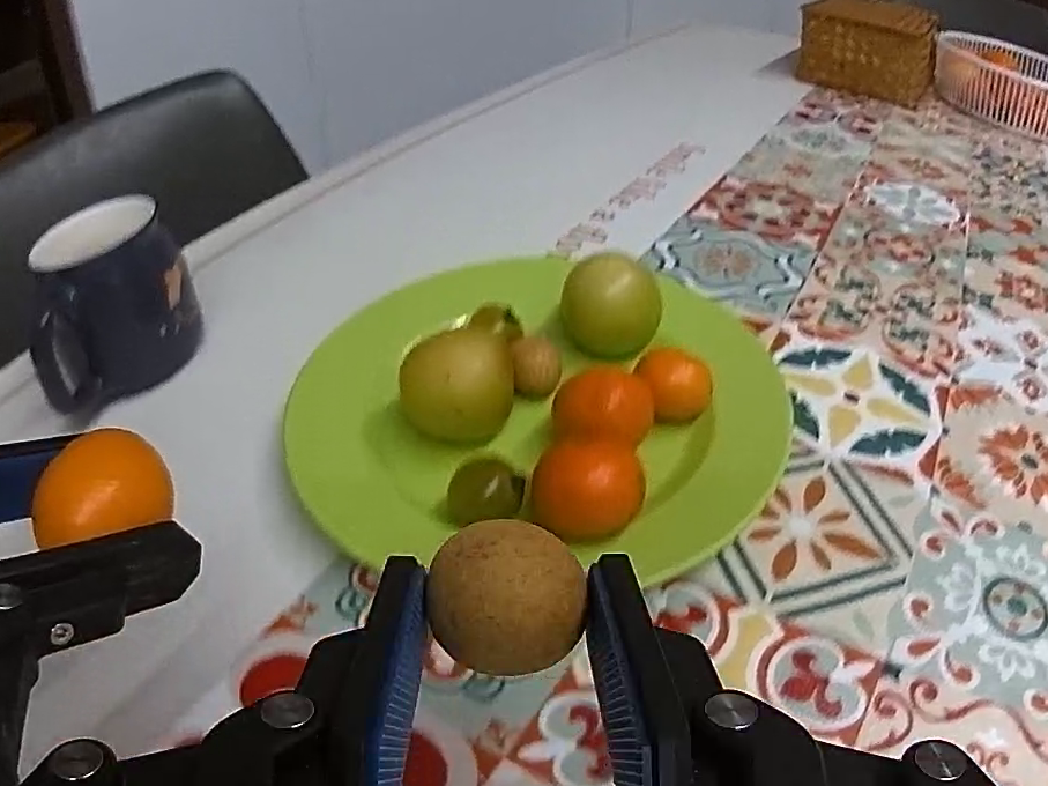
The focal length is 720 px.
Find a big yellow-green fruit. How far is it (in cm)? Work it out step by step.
Pixel: (453, 378)
Endpoints: (456, 328), (456, 443)
Size in pixels = 443 − 328 = 115 px
True size ≈ 4.6 cm
Depth = focal length × true size / size in pixels = 720 × 4.6 / 115 = 28.8 cm
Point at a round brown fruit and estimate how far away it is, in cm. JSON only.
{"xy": [505, 592], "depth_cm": 10.6}
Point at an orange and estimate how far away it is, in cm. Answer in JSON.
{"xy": [106, 483], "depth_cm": 12.8}
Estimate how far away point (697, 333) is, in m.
0.339
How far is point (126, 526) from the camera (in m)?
0.127
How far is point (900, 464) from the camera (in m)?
0.284
